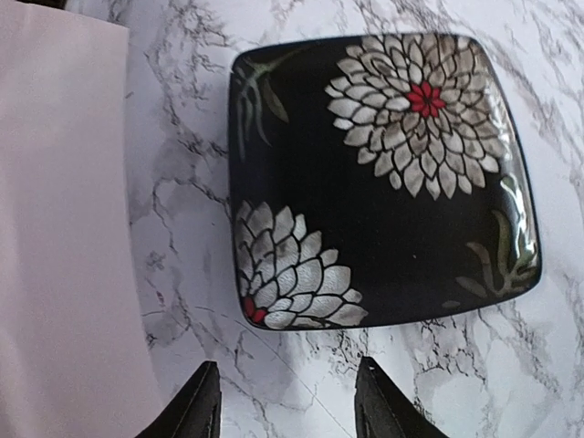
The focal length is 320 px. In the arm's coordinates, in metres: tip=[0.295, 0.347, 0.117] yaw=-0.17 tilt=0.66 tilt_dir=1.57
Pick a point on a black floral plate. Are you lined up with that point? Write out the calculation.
Black floral plate: at (381, 207)
Spot straight below the gripper: (304, 335)
Error right in the image ~ 0.049 m
Error up in the image ~ 0.074 m
Image right, in the arm's axes = (cos(yaw), sin(yaw)) = (cos(-0.17), sin(-0.17)) = (0.986, -0.169)
Image up, in the arm's axes = (-sin(yaw), cos(yaw)) = (0.169, 0.986)
Move = error right * image right + error up * image up = 0.049 * (0.986, -0.169) + 0.074 * (0.169, 0.986) = (0.061, 0.065) m
Goal = tip + move = (0.295, 0.347) + (0.061, 0.065) = (0.356, 0.412) m
Distance to move = sqrt(0.061**2 + 0.065**2) = 0.089 m
Lined up (within 0.02 m)? 0.089 >= 0.02, so no
